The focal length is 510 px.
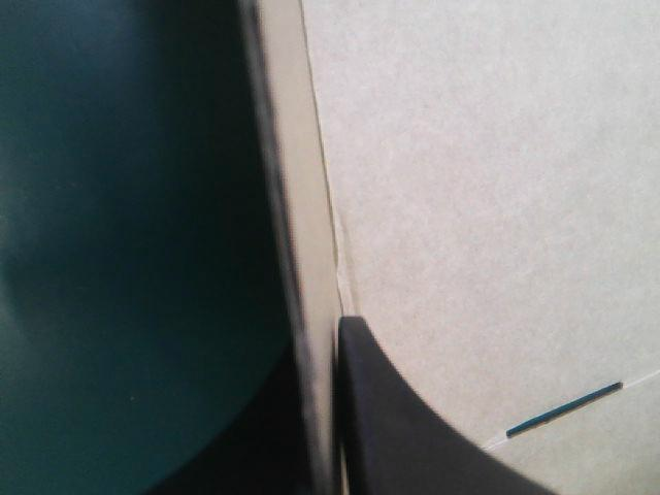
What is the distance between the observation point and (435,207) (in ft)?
0.547

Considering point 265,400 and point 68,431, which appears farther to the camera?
point 68,431

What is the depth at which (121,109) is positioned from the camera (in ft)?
0.413

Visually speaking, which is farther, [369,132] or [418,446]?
[369,132]

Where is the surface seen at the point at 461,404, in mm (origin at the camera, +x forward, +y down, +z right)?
(197, 70, 52)

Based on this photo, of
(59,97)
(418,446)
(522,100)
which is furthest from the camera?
(522,100)

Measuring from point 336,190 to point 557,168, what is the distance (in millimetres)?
84

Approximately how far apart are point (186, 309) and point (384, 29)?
97mm

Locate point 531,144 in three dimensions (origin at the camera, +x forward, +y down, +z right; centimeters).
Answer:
(17.4, -2.6, 7.0)

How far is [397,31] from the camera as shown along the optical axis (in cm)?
14.5

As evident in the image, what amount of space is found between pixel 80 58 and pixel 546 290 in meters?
0.173

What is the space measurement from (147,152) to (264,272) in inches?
1.87

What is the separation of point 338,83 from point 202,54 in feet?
0.123

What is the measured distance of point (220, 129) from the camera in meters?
0.136

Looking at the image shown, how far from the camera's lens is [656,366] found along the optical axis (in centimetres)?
23.6

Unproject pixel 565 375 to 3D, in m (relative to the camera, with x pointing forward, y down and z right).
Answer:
(0.215, 0.064, 0.100)

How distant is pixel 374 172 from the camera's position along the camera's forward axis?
15.5 cm

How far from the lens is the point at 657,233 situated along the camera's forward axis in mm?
211

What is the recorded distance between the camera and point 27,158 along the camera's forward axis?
0.399 feet

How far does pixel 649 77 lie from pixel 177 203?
17.0 cm

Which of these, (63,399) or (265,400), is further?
(63,399)

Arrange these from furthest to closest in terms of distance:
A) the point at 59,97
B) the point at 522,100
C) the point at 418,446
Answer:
the point at 522,100 > the point at 59,97 > the point at 418,446

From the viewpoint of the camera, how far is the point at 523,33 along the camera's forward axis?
0.161m
